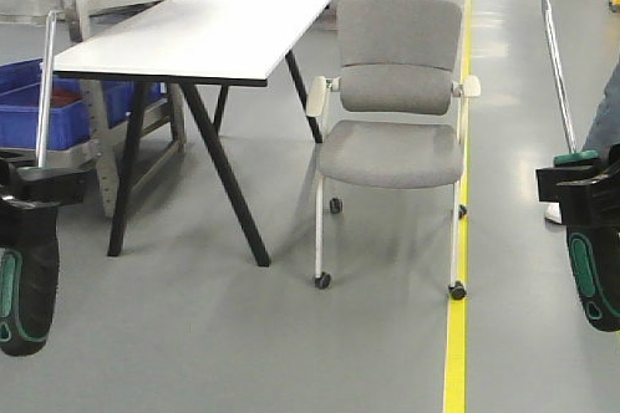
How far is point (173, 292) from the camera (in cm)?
201.1
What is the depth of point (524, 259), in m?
2.183
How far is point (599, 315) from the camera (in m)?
0.364
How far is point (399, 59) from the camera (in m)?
2.242
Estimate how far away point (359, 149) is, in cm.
199.9
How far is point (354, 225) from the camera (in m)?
2.436
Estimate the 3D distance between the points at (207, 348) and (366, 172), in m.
0.720
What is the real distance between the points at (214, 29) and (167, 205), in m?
0.757
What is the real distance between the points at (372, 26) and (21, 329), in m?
1.961
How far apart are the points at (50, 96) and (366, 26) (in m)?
1.875
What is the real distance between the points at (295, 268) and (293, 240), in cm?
16.2
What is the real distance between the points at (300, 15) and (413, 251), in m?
1.017
